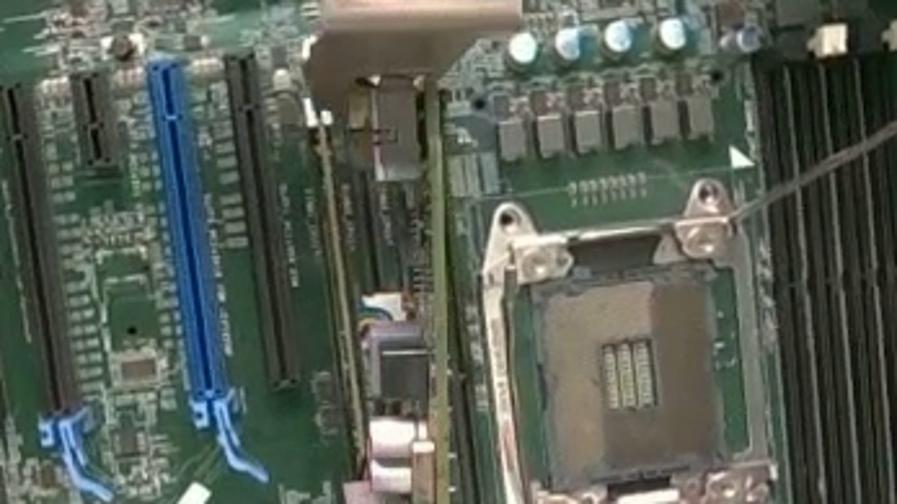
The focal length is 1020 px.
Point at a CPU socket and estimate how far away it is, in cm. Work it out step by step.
Pixel: (621, 326)
Edge pixels: (492, 387), (760, 358)
Size in the image = √((760 − 492)² + (387 − 358)²) = 270 px
Real size ≈ 7.6 cm
Distance = focal length × real size / size in the image = 1020 × 7.6 / 270 = 28.7 cm
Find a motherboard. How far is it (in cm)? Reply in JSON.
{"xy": [109, 293], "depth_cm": 27.8}
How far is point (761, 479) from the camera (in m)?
0.29
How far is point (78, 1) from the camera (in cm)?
27.3
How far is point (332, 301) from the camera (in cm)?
27.9
